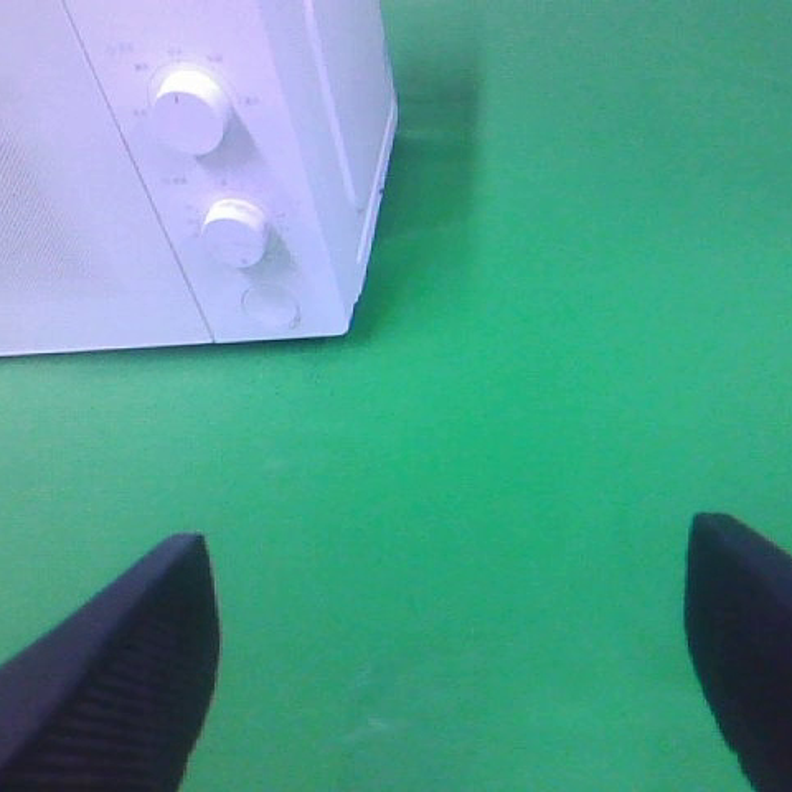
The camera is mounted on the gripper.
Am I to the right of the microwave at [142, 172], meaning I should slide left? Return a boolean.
True

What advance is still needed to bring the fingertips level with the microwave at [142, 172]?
376 mm in the pointing direction.

